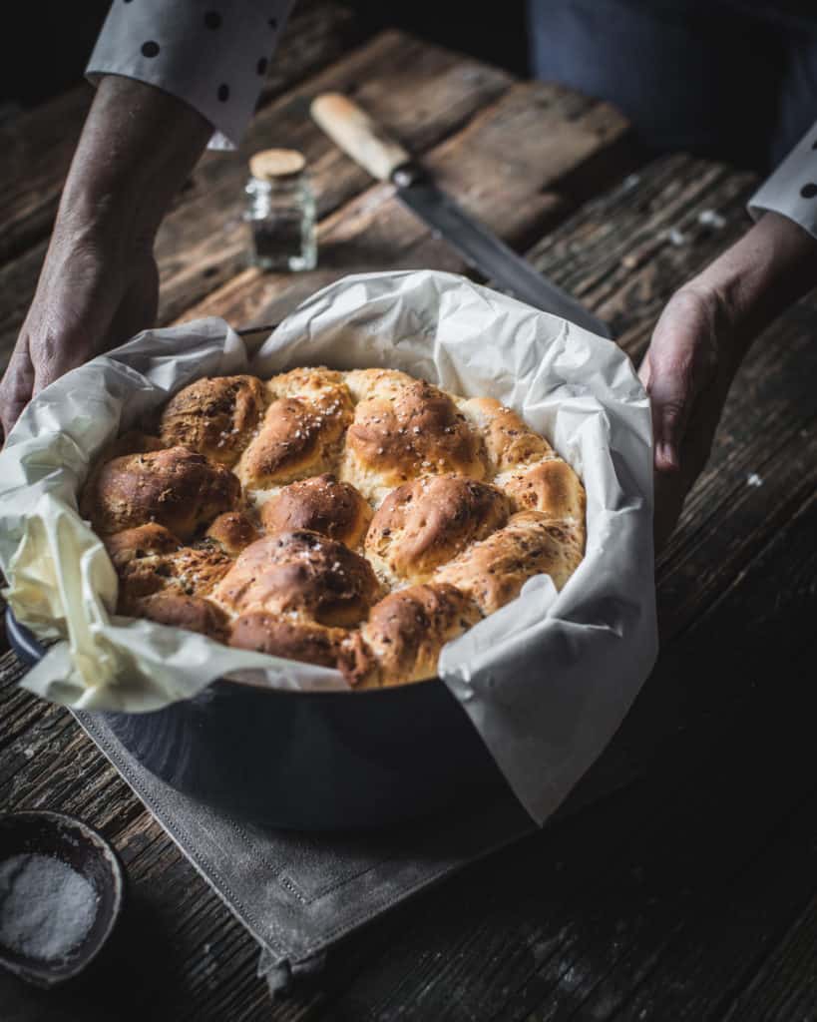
The golden brown bread roll near (299,579) length?
Best guess, 6.5 cm.
Estimate the distance that separates the dark round baking pan near (308,750) and the pull-apart bread loaf near (333,518).
Around 12.2 cm.
Work out how long the pull-apart bread loaf is.
Roughly 22.7 cm.
distance the golden brown bread roll near (299,579) and the gray cloth napkin near (315,866)
Approximately 12.9 cm.
